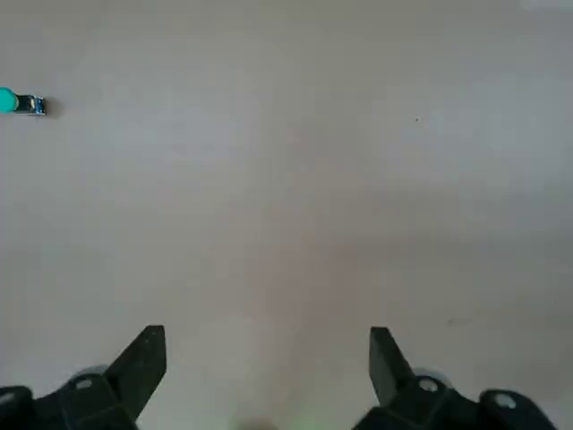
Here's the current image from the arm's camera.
How far does the point at (146, 82) sit from the point at (380, 318), in cm? Use a full sentence.
Answer: A string stretched from the point at (380, 318) to the point at (146, 82) would measure 61.3 cm.
Guess how far the point at (26, 125) is from the lens. Give it in cm. Use a full sentence.
Answer: From the lens, the point at (26, 125) is about 62.1 cm away.
How far away from the viewer does the point at (380, 318) sit, in cm? Use a full sentence.
Answer: Measured from the camera, the point at (380, 318) is 67.6 cm away.
Can you tell how far the point at (286, 213) is from the camera, in cm? Use a full sentence.
Answer: The depth of the point at (286, 213) is 64.3 cm.
What's the distance to the point at (146, 82) from the camera position, in cm? Use a full sentence.
Answer: The distance from the camera to the point at (146, 82) is 60.8 cm.
Please tell me the depth of the point at (13, 333) as seen from the camera. Give it in cm. Use a full sentence.
Answer: Measured from the camera, the point at (13, 333) is 68.7 cm away.
